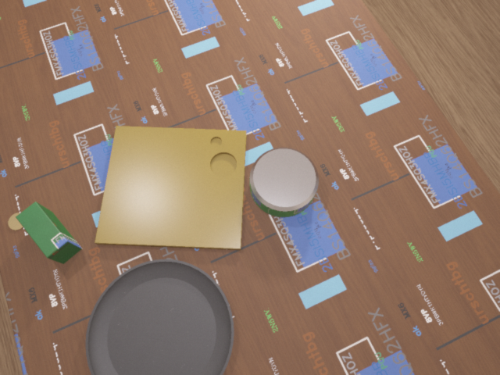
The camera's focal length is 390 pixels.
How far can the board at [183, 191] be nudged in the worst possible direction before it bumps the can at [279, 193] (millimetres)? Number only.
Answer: 7
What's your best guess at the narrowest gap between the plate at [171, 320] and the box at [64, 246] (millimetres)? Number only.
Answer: 62
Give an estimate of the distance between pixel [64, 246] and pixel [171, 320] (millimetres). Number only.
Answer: 149
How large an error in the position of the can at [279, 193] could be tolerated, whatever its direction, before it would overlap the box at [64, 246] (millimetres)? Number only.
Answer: 219
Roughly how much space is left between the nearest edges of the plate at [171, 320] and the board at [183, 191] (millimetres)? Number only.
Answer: 18
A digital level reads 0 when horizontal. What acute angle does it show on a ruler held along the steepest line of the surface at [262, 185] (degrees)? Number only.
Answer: 0
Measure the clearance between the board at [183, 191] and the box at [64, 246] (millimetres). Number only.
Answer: 18
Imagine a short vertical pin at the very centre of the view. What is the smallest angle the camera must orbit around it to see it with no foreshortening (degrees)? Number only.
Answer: 70
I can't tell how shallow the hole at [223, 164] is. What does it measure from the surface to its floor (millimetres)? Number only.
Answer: 5
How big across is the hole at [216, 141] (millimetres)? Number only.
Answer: 15
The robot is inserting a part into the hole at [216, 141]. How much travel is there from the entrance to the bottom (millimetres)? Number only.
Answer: 4
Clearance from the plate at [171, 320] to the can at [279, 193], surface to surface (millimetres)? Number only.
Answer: 104
